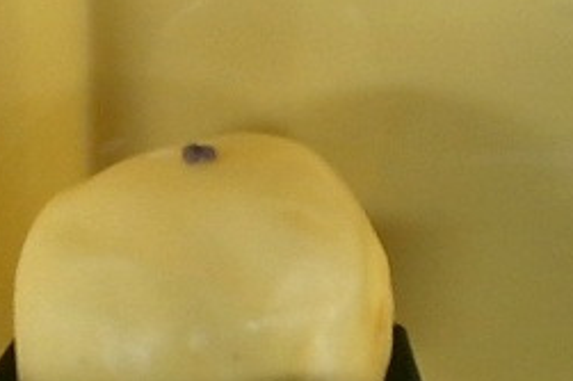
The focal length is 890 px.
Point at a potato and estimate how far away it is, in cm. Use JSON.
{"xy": [206, 290], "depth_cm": 12.2}
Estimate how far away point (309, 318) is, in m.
0.12
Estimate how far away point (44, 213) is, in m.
0.14
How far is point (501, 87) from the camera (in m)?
0.16
